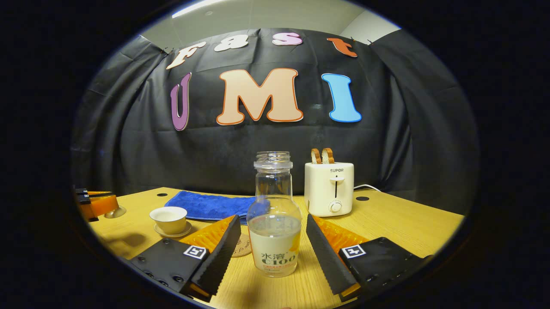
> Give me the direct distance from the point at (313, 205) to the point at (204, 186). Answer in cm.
55.7 centimeters
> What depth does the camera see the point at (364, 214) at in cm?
33.6 centimeters
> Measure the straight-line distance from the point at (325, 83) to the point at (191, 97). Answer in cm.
73.5 centimeters
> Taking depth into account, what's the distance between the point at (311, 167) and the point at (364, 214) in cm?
25.5 centimeters
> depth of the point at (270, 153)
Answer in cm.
15.1 centimeters
